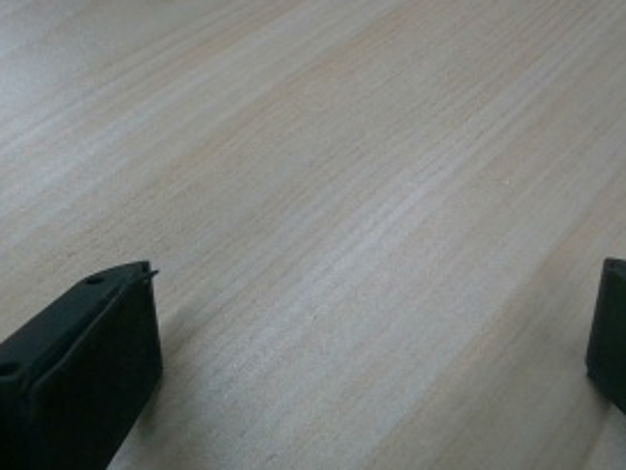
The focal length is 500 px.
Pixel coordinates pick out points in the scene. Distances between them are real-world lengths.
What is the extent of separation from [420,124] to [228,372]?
3.10 inches

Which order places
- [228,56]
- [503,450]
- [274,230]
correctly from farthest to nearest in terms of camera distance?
1. [228,56]
2. [274,230]
3. [503,450]

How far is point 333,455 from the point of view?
92 mm

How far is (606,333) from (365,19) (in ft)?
0.37

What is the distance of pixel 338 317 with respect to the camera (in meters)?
0.11

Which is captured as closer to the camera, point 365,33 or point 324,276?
point 324,276

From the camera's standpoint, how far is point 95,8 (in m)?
0.16

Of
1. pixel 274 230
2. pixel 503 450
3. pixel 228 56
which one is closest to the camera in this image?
pixel 503 450

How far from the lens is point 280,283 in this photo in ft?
0.36

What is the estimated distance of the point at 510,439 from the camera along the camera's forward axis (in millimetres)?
93

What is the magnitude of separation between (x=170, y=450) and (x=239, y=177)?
0.06 m

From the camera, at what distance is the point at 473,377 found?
3.88 inches

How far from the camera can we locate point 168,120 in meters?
0.13

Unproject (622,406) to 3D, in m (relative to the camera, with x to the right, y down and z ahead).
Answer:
(0.055, 0.030, 0.084)

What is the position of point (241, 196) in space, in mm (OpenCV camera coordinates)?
(-17, -9, 121)

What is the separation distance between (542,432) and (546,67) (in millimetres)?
101

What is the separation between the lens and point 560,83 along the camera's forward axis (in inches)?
5.38

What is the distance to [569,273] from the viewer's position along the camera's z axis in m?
0.11

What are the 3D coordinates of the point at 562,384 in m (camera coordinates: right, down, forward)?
(0.051, 0.030, 0.097)

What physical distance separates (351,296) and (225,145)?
5.2 cm

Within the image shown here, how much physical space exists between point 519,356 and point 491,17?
105mm

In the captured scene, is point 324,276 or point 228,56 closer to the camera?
point 324,276

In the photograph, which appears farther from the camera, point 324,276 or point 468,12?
point 468,12
